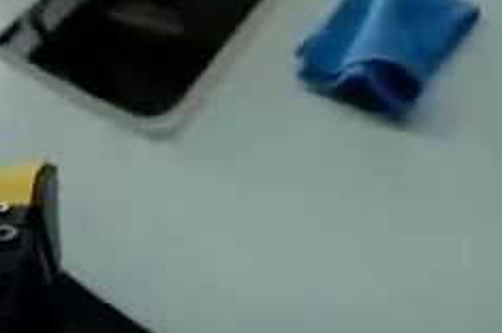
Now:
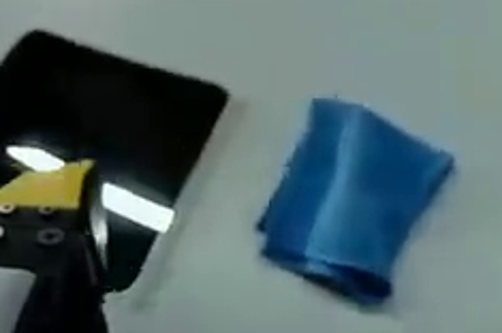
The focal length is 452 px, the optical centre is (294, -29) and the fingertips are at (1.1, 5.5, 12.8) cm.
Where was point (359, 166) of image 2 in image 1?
[394, 3]
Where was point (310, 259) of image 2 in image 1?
[347, 66]
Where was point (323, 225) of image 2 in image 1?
[360, 39]
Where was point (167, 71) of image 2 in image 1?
out of view
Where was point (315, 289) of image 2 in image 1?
[350, 110]
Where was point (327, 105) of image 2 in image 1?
out of view
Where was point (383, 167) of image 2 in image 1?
[415, 8]
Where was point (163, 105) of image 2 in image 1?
out of view
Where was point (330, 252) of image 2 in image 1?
[366, 53]
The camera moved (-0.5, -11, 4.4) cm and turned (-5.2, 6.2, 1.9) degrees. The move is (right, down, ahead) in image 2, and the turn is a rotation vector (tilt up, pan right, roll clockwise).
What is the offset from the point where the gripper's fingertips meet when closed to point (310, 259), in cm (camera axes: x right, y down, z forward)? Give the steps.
Match in image 1: (347, 66)
Lens distortion: too large to triangulate
Estimated depth ~ 18.4 cm
Right of the camera ~ 0.8 cm
Down from the camera ~ 13.7 cm
From the fingertips = (right, down, depth) - fingertips = (0.8, 13.7, 18.4) - (1.1, 5.5, 12.8) = (-0.3, 8.2, 5.6) cm
Is that point where the fingertips would close? no
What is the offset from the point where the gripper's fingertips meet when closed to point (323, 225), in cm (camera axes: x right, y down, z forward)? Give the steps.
Match in image 1: (360, 39)
Lens distortion: too large to triangulate
Estimated depth ~ 19.6 cm
Right of the camera ~ 1.4 cm
Down from the camera ~ 12.4 cm
From the fingertips = (right, down, depth) - fingertips = (1.4, 12.4, 19.6) - (1.1, 5.5, 12.8) = (0.3, 6.9, 6.8) cm
Is that point where the fingertips would close? no
